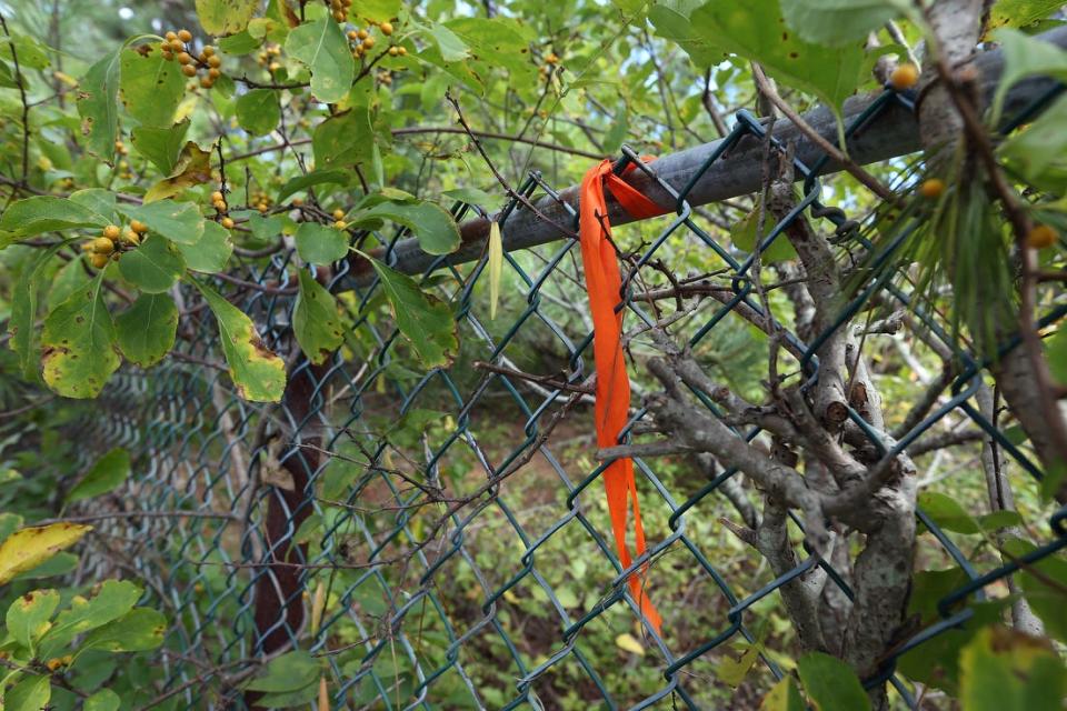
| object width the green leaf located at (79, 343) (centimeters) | 4 |
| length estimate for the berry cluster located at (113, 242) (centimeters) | 3 |
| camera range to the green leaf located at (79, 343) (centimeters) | 35 |
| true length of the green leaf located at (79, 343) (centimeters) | 6 |
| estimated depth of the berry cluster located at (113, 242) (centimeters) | 34 |
